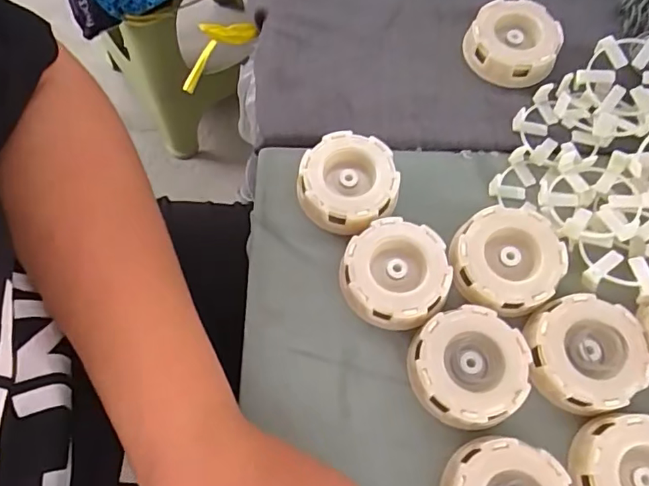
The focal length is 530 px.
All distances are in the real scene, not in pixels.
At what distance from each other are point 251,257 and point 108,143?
0.105 m

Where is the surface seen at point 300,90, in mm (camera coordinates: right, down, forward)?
(-16, -103, 356)

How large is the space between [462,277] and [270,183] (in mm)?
131

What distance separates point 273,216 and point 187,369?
0.120m

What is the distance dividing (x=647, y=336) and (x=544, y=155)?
4.69 inches

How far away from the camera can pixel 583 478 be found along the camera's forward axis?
26.6 cm

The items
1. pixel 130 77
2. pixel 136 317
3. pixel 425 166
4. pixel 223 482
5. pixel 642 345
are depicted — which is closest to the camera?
pixel 223 482

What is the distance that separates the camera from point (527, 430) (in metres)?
0.286

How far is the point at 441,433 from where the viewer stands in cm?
28.4

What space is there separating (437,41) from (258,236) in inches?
7.24

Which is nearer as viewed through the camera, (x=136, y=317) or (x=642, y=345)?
(x=136, y=317)

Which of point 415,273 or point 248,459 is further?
point 415,273

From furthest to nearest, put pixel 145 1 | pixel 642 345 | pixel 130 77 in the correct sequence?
pixel 130 77, pixel 145 1, pixel 642 345

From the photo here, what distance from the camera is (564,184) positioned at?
33.0cm

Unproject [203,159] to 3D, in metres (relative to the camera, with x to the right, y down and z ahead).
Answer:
(-0.256, -0.178, 1.121)

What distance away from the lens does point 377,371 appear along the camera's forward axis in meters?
0.296

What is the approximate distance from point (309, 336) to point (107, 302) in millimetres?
111

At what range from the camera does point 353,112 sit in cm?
34.9

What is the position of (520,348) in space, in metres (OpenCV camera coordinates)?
(0.103, 0.056, 0.280)

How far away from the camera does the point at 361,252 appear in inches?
11.86

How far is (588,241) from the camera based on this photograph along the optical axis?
0.304m

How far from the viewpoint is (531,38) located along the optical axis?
1.155 ft

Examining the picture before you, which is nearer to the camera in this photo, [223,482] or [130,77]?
[223,482]
